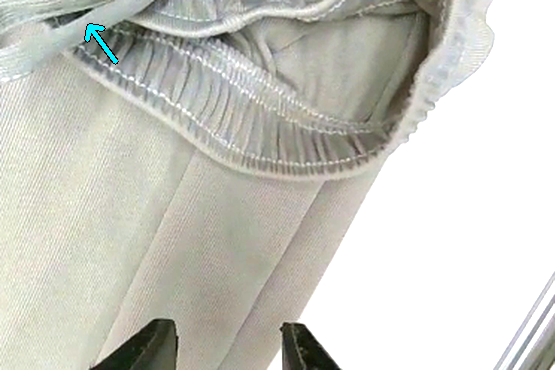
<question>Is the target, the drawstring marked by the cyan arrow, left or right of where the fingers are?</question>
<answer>Left</answer>
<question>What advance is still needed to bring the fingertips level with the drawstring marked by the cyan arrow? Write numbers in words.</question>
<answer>Three inches</answer>
